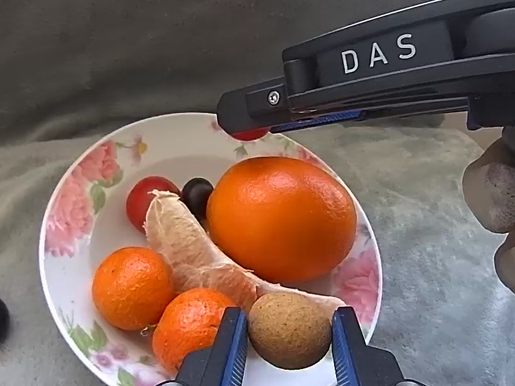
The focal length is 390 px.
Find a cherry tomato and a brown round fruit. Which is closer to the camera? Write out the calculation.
Cherry tomato: at (149, 193), depth ≈ 19.2 cm
Brown round fruit: at (288, 331), depth ≈ 11.1 cm
Depths: 11.1 < 19.2
Closer to the camera: brown round fruit
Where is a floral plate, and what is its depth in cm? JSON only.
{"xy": [70, 234], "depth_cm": 16.9}
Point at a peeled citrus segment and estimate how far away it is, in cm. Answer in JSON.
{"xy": [196, 244], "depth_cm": 17.1}
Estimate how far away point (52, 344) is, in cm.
15.8
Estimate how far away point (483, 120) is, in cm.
10.2
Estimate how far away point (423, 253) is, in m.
0.273
